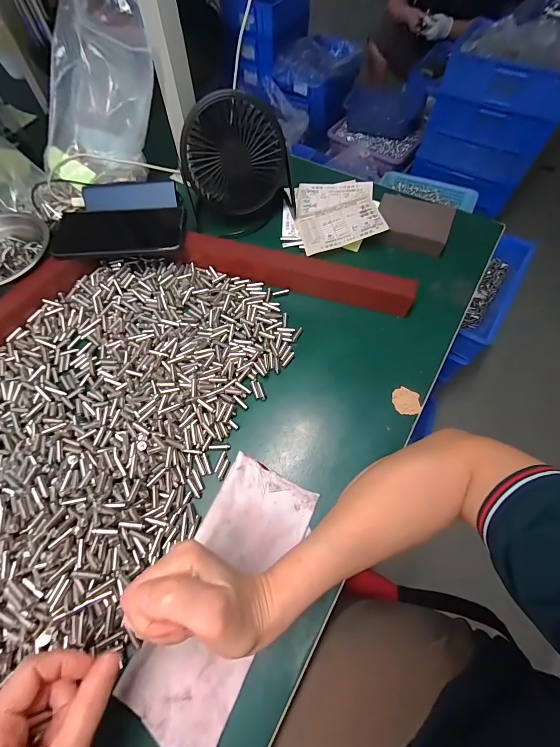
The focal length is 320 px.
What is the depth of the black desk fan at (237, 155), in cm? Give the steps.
Edge pixels: (239, 90), (239, 221)
True size ≈ 17.4 cm
Size in pixels = 221 - 90 = 131 px
Depth = focal length * true size / size in pixels = 320 * 17.4 / 131 = 42.5 cm
